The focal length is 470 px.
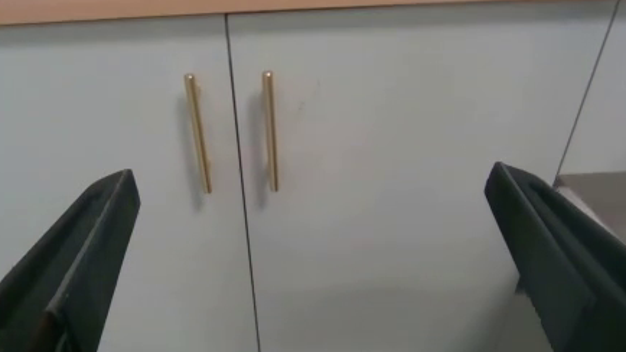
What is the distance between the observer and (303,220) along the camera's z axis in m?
0.617

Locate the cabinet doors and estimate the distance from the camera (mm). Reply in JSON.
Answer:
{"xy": [237, 198], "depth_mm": 583}

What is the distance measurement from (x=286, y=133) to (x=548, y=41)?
301 millimetres

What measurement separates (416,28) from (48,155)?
1.414ft

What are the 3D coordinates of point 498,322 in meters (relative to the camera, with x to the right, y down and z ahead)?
(0.311, 0.247, 0.789)

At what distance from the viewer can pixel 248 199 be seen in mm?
587

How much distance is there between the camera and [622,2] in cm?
50.8

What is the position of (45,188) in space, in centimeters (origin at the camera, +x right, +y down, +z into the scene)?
(-32.5, 1.4, 53.9)

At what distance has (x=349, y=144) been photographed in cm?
56.3

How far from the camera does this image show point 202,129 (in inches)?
19.91

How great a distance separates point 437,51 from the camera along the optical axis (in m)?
0.512

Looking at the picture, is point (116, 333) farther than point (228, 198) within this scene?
Yes

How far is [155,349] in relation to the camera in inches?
28.55

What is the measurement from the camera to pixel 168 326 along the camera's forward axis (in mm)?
699

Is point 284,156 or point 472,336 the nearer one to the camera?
point 284,156

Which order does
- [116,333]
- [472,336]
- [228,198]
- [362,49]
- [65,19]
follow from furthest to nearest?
[472,336] > [116,333] > [228,198] > [362,49] > [65,19]

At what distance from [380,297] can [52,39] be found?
0.556 meters

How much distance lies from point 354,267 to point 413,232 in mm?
99
